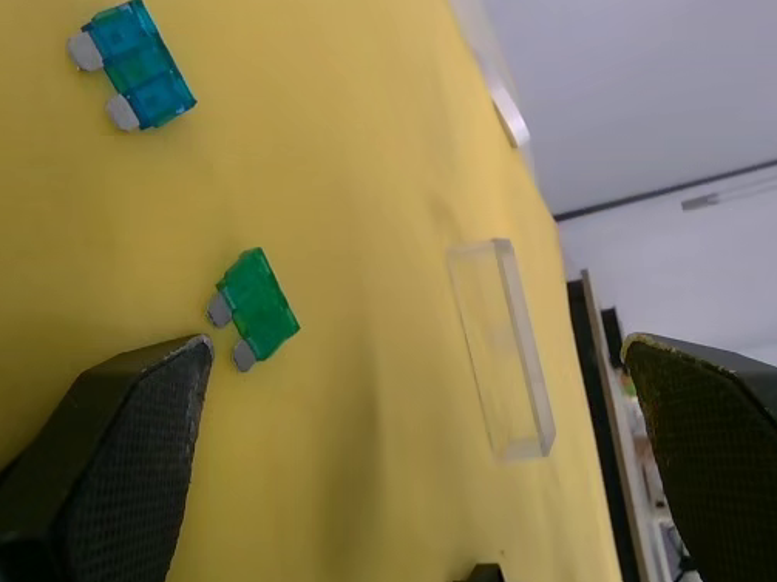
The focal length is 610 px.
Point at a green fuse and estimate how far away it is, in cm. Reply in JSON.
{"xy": [255, 306], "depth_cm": 11.2}
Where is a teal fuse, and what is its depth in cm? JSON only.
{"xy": [133, 64], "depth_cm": 9.7}
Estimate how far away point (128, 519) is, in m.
0.07
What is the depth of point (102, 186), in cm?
8.9
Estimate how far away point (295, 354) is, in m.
0.13
